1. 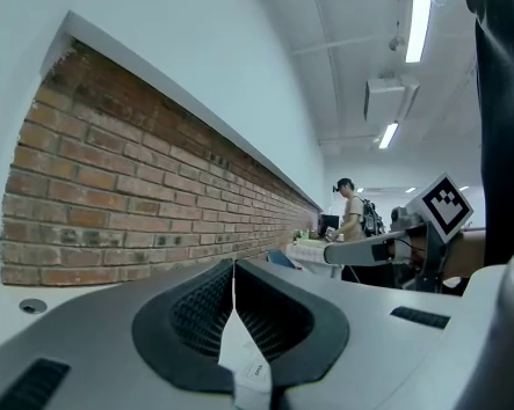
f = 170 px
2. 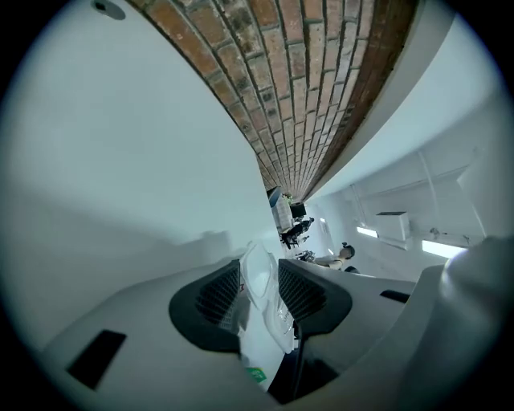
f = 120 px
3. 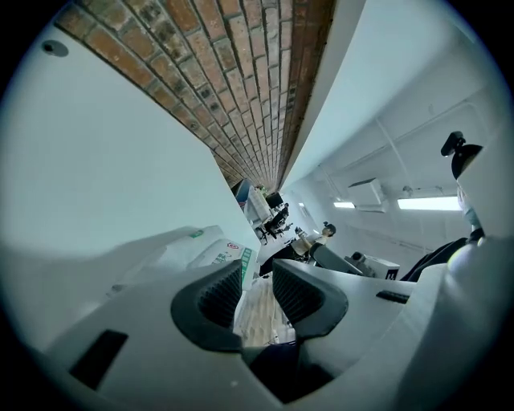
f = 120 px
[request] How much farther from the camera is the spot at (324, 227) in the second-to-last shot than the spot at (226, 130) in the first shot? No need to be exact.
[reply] 3.7 meters
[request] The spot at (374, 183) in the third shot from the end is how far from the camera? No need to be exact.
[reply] ~4.3 meters
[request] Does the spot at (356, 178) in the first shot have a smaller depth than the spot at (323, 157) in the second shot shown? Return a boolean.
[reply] False
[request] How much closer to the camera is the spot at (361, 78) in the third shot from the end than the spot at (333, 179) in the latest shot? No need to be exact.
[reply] 1.6 meters
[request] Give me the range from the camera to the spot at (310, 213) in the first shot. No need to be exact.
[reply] ~3.9 meters
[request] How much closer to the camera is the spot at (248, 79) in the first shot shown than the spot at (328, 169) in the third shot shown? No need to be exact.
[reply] 2.7 meters
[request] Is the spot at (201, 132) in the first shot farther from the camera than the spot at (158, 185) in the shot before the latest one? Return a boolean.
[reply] True
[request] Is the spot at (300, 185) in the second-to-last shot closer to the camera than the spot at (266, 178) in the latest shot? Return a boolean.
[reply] True
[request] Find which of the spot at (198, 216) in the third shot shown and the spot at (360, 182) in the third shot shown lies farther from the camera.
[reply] The spot at (360, 182) in the third shot shown
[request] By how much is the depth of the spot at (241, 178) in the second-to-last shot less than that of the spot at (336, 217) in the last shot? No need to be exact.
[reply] 4.0 meters
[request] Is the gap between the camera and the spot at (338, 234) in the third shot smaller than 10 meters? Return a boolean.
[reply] True
